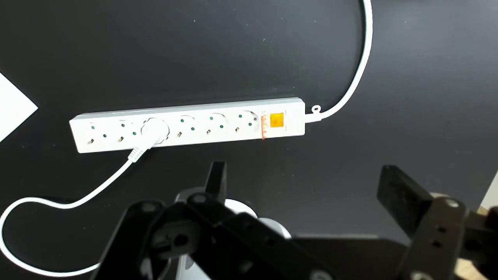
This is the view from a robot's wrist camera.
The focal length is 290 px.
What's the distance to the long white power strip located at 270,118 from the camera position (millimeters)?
Depth: 406 millimeters.
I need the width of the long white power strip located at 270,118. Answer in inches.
roughly 2.1 inches
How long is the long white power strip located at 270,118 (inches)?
Around 12.7 inches long.
